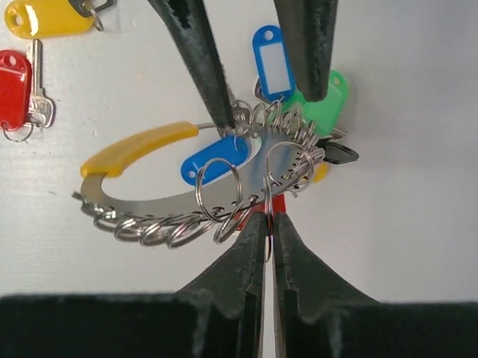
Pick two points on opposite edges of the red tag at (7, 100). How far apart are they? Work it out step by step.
Real span: about 4.8 cm
Edge pixels: (5, 129), (12, 50)
Span in pixels = sqrt((12 - 5)^2 + (129 - 50)^2) = 79 px
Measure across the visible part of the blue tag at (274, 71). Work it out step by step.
Real span: about 4.5 cm
Edge pixels: (264, 27), (280, 98)
Span in pixels = sqrt((280 - 264)^2 + (98 - 27)^2) = 73 px
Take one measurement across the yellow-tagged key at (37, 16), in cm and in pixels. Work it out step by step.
Real span: about 4.2 cm
Edge pixels: (5, 20), (78, 13)
Span in pixels = sqrt((78 - 5)^2 + (20 - 13)^2) = 73 px
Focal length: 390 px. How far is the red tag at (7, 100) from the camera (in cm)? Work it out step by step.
Distance = focal length * real span / span in pixels = 390 * 4.8 / 79 = 23.7 cm
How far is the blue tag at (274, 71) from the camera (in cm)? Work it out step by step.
Distance = focal length * real span / span in pixels = 390 * 4.5 / 73 = 24.0 cm
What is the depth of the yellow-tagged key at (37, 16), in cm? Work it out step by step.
Distance = focal length * real span / span in pixels = 390 * 4.2 / 73 = 22.4 cm
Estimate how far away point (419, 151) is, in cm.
28.8
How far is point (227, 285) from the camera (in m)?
0.082
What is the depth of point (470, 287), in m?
0.333
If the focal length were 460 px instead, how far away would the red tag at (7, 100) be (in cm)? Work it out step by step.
Distance = focal length * real span / span in pixels = 460 * 4.8 / 79 = 27.9 cm
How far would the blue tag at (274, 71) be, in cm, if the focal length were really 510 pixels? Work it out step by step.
Distance = focal length * real span / span in pixels = 510 * 4.5 / 73 = 31.4 cm
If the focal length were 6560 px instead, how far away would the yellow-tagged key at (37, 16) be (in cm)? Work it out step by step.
Distance = focal length * real span / span in pixels = 6560 * 4.2 / 73 = 377.4 cm
